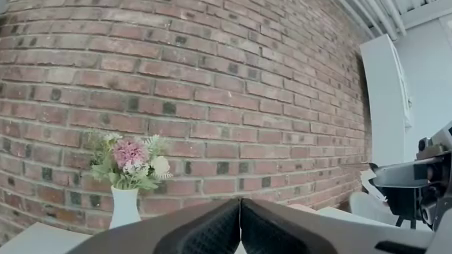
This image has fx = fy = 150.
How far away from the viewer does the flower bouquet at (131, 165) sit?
23.8 cm.
